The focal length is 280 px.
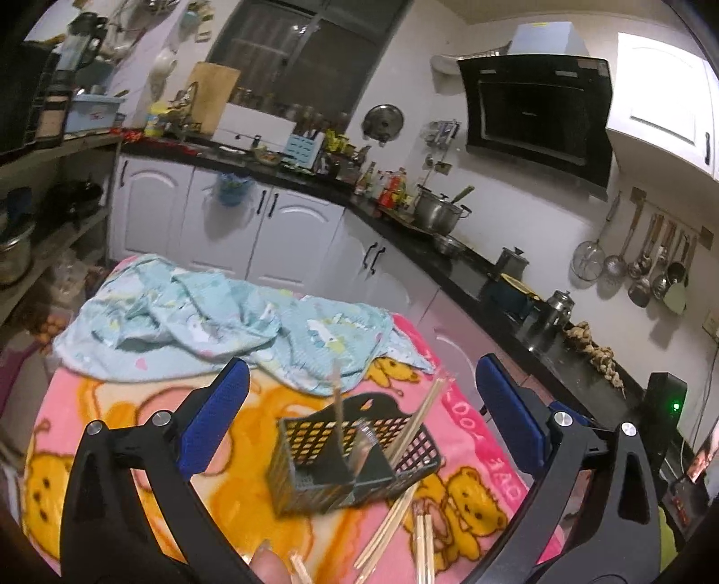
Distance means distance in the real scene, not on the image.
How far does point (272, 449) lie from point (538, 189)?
4.626 feet

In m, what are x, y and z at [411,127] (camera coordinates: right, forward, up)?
(0.398, 1.851, 1.213)

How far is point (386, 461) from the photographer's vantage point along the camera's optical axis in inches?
10.10

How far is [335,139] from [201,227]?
104.0 centimetres

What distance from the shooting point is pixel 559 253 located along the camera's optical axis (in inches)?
37.74

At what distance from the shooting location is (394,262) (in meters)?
1.044

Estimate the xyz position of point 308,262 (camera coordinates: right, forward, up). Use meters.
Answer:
(-0.286, 1.554, 0.137)

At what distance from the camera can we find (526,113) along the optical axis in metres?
0.926

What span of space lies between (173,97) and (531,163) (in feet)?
6.948

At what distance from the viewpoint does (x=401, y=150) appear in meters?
1.927

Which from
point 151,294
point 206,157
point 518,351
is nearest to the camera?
point 151,294

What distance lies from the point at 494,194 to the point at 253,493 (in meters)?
1.543

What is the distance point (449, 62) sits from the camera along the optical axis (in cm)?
147.1

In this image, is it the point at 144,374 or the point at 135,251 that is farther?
the point at 135,251

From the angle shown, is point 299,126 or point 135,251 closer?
point 135,251

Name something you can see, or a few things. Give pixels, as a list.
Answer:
- black perforated plastic utensil caddy [355,462]

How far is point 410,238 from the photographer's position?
1044mm

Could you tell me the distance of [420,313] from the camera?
0.886 m
